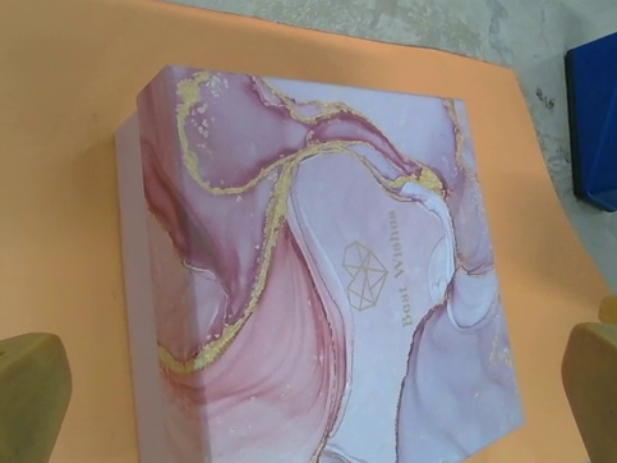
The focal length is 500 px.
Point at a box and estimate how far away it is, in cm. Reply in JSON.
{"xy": [325, 288], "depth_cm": 17.2}
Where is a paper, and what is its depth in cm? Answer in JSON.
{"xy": [19, 120], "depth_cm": 18.9}
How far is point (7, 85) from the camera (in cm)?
18.9
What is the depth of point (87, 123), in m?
0.20
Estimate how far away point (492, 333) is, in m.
0.22
